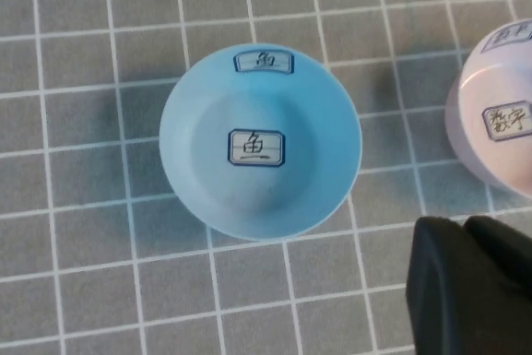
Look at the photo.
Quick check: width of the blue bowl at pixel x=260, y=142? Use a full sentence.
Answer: The real-world width of the blue bowl at pixel x=260, y=142 is close to 133 mm.
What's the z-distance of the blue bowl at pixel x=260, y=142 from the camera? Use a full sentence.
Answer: The z-distance from the camera to the blue bowl at pixel x=260, y=142 is 399 mm.
